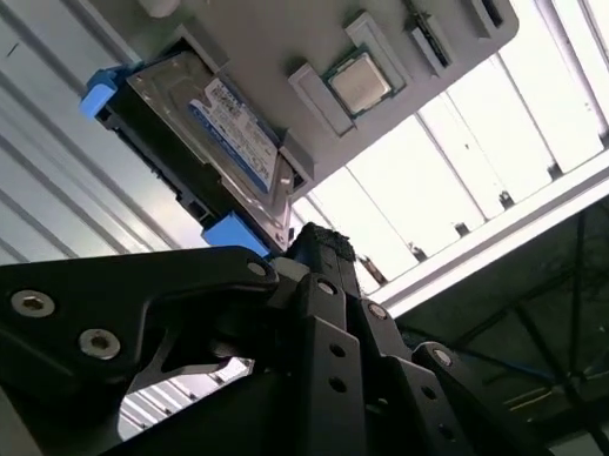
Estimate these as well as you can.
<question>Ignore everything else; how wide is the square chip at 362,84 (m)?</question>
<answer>0.030 m</answer>
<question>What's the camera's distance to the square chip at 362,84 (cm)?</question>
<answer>31.1 cm</answer>
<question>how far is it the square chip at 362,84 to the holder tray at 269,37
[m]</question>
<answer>0.069 m</answer>
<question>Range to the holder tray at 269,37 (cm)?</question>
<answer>30.6 cm</answer>
